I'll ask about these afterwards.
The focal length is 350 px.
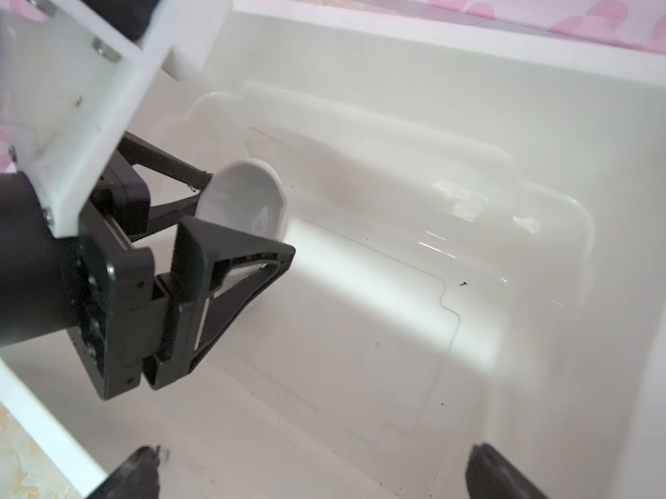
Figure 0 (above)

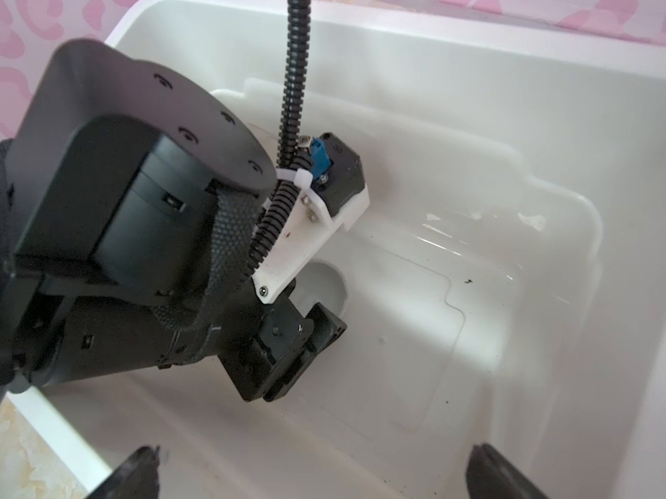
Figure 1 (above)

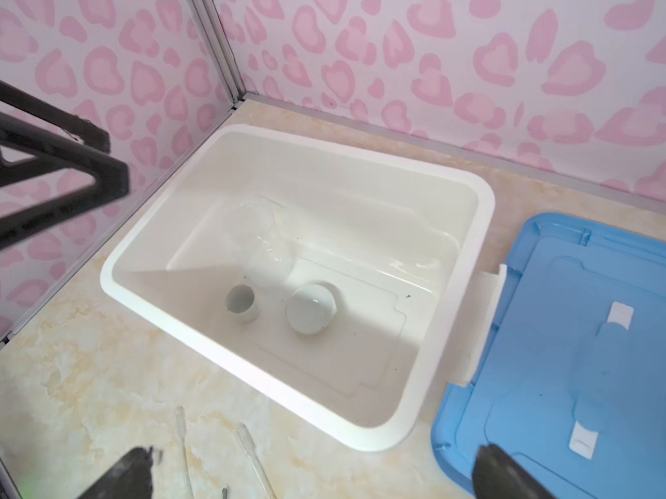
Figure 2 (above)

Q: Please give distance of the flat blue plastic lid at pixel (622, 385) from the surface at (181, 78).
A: about 84.2 centimetres
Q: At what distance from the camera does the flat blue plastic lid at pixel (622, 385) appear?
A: about 35.7 centimetres
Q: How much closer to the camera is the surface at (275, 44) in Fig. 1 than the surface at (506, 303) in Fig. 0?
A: 6.1 centimetres
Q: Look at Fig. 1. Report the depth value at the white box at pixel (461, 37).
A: about 16.2 centimetres
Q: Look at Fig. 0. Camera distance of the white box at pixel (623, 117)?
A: about 14.8 centimetres
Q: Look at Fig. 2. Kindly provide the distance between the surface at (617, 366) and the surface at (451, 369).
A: about 23.4 centimetres
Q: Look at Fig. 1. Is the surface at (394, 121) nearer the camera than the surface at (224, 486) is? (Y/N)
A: N
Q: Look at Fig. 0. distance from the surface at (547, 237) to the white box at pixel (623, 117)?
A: about 8.4 centimetres
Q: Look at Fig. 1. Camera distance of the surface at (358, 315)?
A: about 29.7 centimetres
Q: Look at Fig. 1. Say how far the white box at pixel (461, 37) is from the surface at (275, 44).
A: about 11.2 centimetres
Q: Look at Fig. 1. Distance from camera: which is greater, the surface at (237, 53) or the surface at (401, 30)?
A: the surface at (237, 53)
